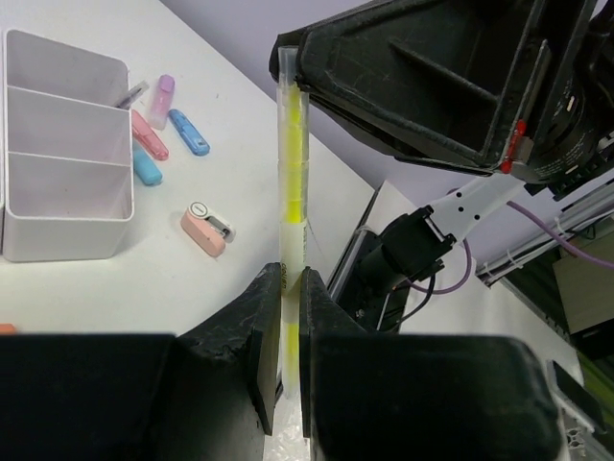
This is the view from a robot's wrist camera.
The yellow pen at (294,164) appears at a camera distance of 123 mm.
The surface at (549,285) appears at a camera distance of 3425 mm.
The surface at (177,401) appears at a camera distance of 38 mm.
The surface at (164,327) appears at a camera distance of 375 mm.
